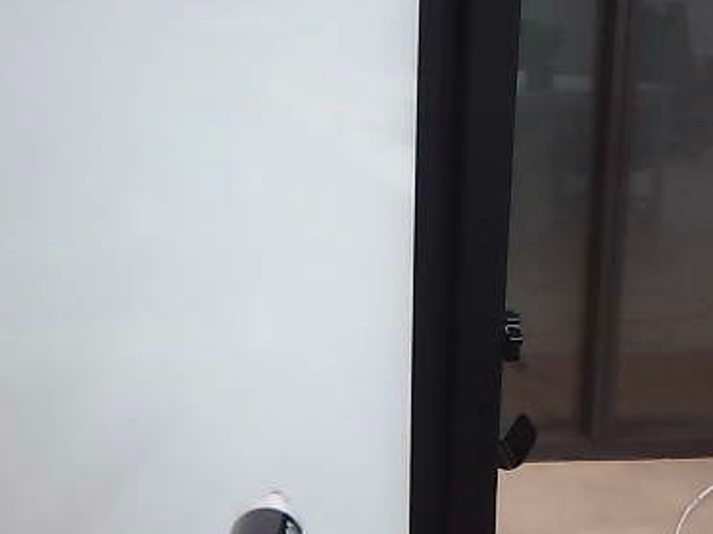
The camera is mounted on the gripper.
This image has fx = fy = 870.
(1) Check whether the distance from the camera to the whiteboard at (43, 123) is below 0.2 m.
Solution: Nope.
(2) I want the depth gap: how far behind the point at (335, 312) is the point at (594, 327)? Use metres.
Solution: Around 1.84 m.
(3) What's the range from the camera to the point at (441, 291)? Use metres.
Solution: Around 0.37 m.
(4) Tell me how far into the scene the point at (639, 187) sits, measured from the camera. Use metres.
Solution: Around 2.12 m.
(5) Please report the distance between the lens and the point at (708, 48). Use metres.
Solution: Around 2.04 m.
